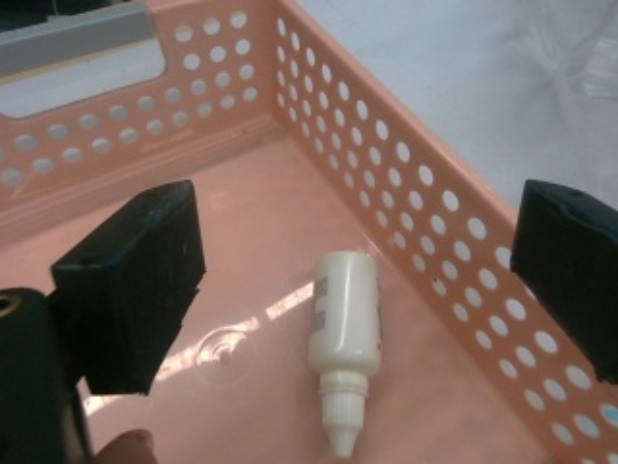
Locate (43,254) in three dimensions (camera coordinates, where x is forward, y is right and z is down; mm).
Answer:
(224, -136, 11)

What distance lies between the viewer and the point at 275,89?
0.260 meters

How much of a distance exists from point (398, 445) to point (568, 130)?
0.792 feet

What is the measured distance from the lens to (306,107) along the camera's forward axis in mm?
237

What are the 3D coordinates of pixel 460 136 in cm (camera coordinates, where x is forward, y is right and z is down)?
(27.8, 10.3, -6.5)

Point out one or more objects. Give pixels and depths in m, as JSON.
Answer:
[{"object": "small white dropper bottle", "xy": [344, 323], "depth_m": 0.174}, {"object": "pink perforated basket", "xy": [391, 184], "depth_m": 0.193}]

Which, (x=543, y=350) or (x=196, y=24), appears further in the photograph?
(x=196, y=24)

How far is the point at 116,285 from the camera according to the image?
2.78 inches

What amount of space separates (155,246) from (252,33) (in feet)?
0.619

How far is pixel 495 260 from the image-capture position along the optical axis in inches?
5.99

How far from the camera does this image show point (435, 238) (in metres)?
0.180

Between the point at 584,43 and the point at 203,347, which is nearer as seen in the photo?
the point at 203,347

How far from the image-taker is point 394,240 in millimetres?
210

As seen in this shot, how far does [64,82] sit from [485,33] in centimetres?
32.5

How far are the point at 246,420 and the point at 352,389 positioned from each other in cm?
5.0

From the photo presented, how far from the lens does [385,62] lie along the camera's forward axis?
1.051 feet

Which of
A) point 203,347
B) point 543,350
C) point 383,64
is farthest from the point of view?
point 383,64

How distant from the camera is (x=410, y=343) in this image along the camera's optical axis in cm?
19.8
